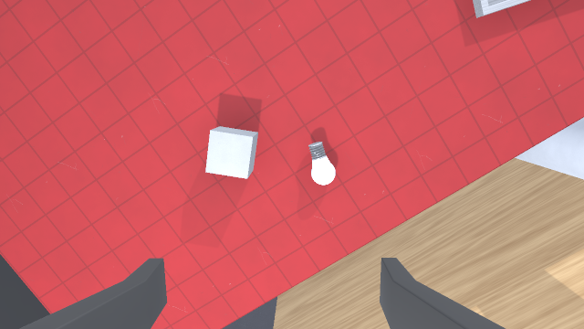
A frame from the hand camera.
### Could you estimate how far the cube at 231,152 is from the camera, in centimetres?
38.9 cm

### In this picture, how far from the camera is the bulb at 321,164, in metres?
0.410 m

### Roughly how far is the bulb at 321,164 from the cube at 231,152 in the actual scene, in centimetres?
10.0 cm

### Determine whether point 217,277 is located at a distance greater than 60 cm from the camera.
no

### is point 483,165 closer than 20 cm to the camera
no

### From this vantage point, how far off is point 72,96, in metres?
0.429 m

